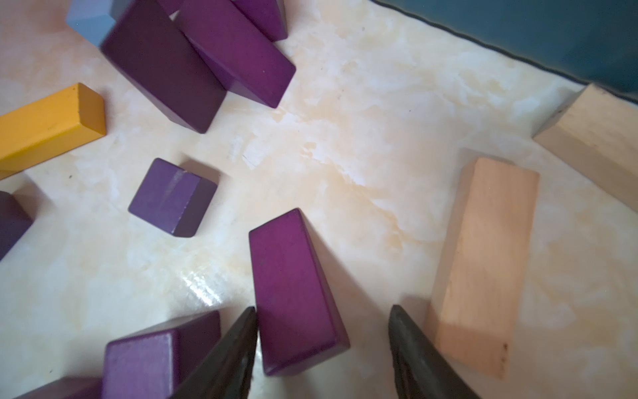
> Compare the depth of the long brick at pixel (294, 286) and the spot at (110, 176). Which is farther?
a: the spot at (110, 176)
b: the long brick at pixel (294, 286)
a
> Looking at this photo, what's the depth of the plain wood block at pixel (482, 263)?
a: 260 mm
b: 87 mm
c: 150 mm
b
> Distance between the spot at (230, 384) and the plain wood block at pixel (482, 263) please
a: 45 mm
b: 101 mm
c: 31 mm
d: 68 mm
b
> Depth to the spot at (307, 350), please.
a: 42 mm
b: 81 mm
b
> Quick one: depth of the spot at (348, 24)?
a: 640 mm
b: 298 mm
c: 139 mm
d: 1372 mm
c
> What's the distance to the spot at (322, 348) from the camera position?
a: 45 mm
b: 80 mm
b
